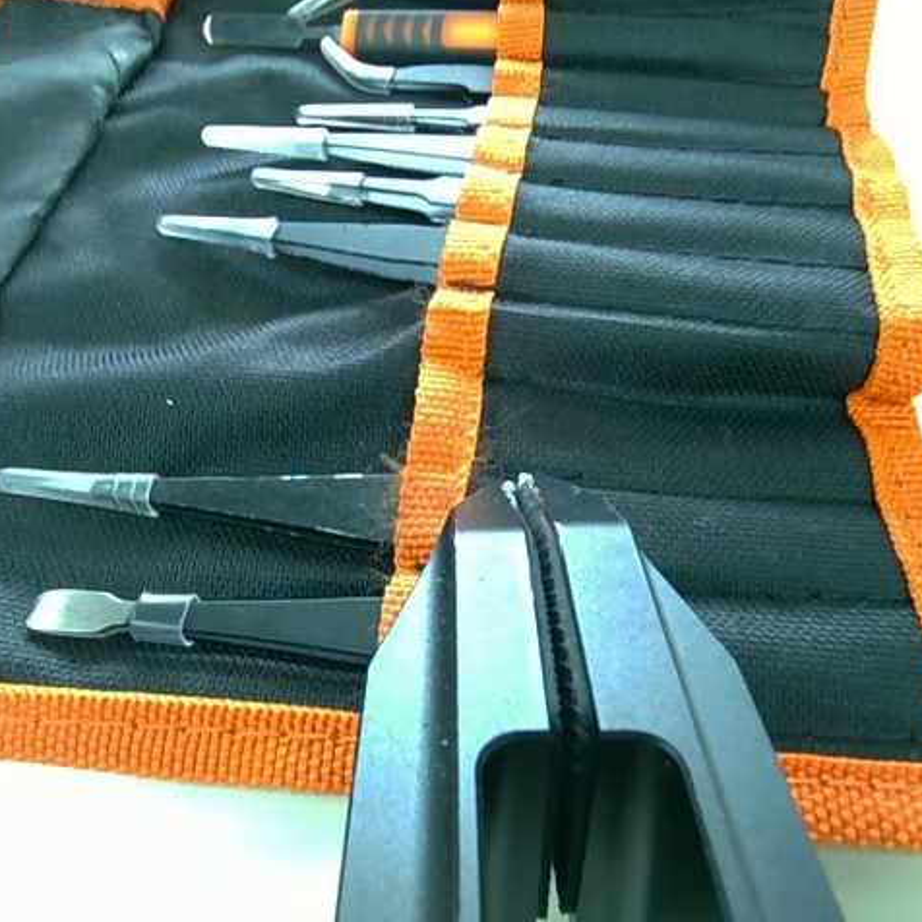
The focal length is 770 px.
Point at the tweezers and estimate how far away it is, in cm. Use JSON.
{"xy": [392, 252], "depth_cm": 12.9}
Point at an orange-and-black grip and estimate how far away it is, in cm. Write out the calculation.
Pixel: (382, 35)
Opposite edges: (339, 37), (494, 37)
Apparent span = 494 - 339 = 155 px
Real span ≈ 3.4 cm
Depth = focal length × real span / apparent span = 770 × 3.4 / 155 = 16.9 cm
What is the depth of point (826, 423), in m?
0.11
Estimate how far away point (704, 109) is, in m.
0.15
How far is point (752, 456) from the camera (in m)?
0.11
